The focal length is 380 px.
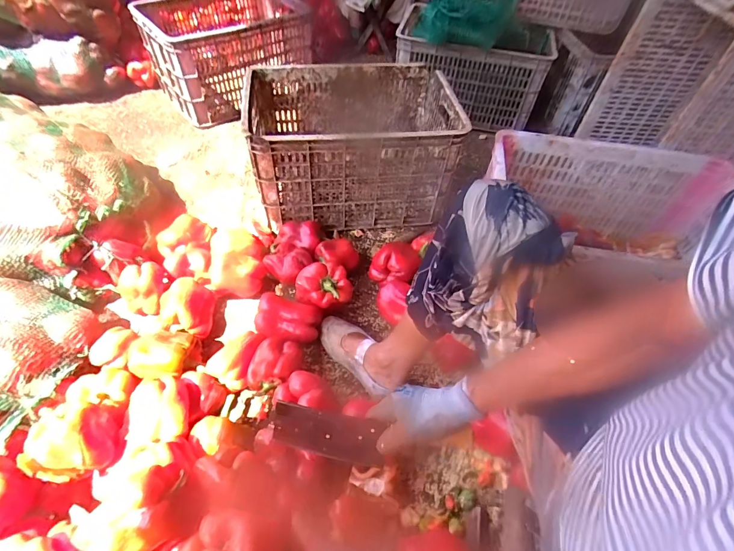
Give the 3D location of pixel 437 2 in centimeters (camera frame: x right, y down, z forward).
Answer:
(21.1, -82.1, 113.5)

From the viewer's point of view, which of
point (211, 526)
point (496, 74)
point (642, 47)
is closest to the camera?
point (211, 526)

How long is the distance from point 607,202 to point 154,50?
1471 millimetres

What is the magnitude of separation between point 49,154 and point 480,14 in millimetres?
1188

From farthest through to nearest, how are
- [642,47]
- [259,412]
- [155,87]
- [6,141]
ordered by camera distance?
1. [155,87]
2. [642,47]
3. [6,141]
4. [259,412]

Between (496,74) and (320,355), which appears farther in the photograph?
(496,74)

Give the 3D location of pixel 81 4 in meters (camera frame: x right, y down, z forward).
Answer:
(-0.951, -0.903, 1.260)

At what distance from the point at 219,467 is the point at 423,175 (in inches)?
30.37

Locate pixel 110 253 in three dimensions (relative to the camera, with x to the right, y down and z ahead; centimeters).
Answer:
(-55.4, -4.7, 81.6)

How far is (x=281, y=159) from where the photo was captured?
856 millimetres

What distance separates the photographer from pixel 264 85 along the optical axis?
102.1 cm

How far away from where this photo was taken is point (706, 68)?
1125 millimetres

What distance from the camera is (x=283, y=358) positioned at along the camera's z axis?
697 millimetres

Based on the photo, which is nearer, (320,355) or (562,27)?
(320,355)

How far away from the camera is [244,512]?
1.569 feet

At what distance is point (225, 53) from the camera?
1.257m

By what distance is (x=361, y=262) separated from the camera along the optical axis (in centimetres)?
97.0

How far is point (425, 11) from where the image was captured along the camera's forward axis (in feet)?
4.052

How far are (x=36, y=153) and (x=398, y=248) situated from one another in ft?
2.833

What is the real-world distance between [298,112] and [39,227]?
71.2 centimetres

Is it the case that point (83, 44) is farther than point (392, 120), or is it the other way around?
point (83, 44)

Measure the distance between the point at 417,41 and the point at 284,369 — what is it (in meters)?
1.129

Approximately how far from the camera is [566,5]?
1.264 metres
